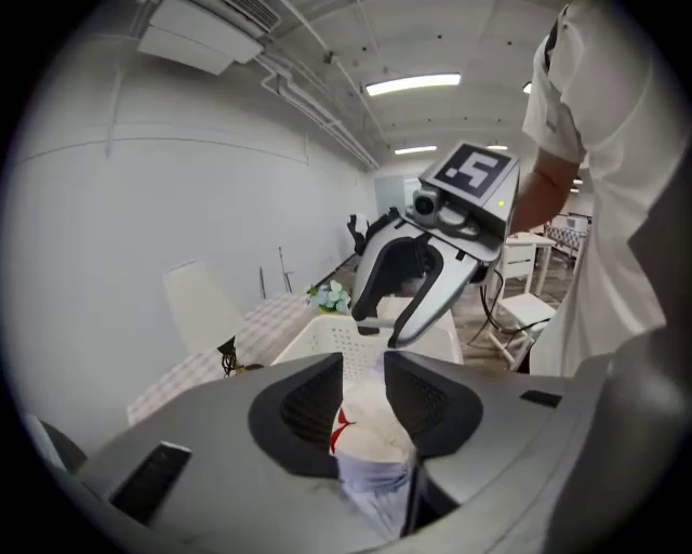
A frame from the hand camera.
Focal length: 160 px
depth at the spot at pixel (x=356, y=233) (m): 2.93
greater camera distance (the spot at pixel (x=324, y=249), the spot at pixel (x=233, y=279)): spot at pixel (x=324, y=249)
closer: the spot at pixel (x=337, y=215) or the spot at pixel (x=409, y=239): spot at pixel (x=409, y=239)
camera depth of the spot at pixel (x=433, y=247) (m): 0.14
